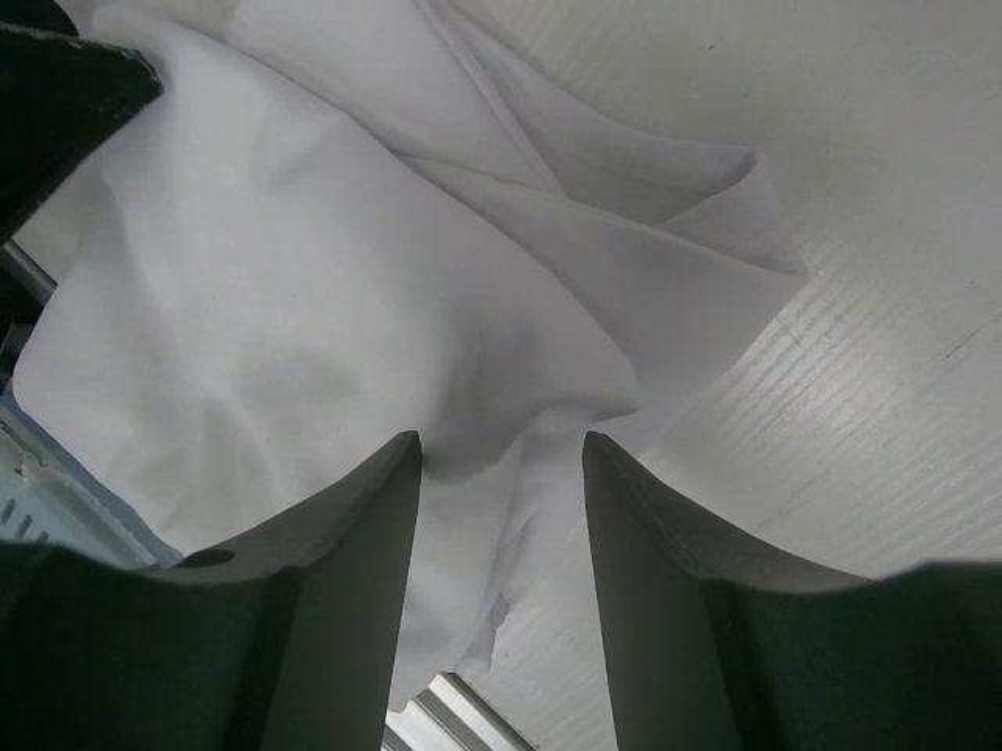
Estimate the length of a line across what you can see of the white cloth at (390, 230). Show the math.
Real size ≈ 20.3 cm
Edges: (167, 541), (515, 57)
Size in pixels = √((515 − 167)² + (541 − 57)²) = 596 px
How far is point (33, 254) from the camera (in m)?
0.25
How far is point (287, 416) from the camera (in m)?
0.20
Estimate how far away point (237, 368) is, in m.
0.21
